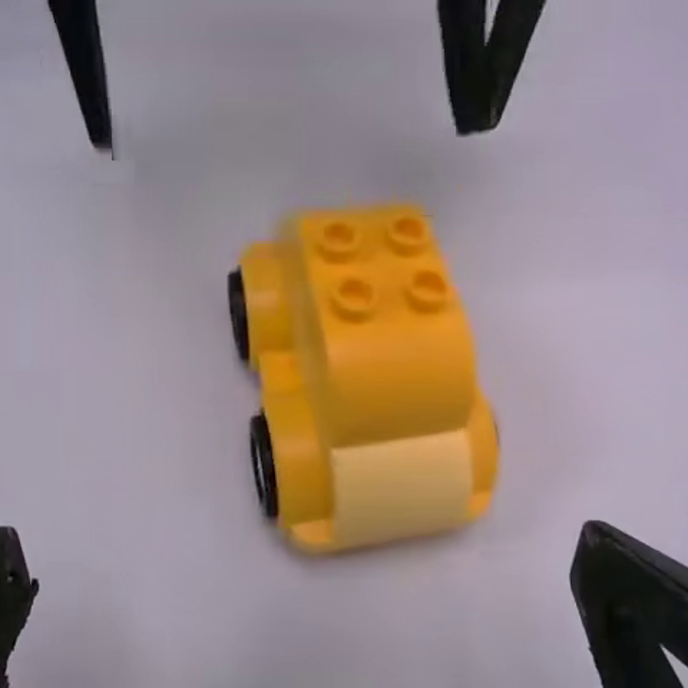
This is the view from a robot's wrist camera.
<question>How wide is the car @ <389, 366> where the fingers would close on it (inches)? Format: JSON</question>
<answer>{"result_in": 2}</answer>
<question>Depth estimate for the car @ <389, 366>, please. In inches, please. Format: JSON</question>
<answer>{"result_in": 5}</answer>
<question>How long is the car @ <389, 366> please (inches)? Format: JSON</question>
<answer>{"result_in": 3}</answer>
